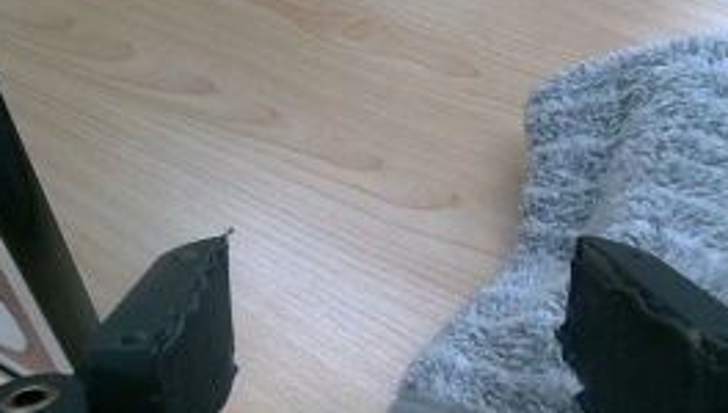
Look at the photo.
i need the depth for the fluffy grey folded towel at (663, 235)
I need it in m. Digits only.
0.137

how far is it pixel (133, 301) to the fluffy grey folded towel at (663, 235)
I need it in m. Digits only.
0.115

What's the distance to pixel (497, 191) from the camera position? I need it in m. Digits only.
0.219

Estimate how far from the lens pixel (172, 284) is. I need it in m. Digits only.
0.083

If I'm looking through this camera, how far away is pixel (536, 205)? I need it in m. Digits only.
0.184

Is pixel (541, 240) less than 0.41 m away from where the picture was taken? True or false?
true

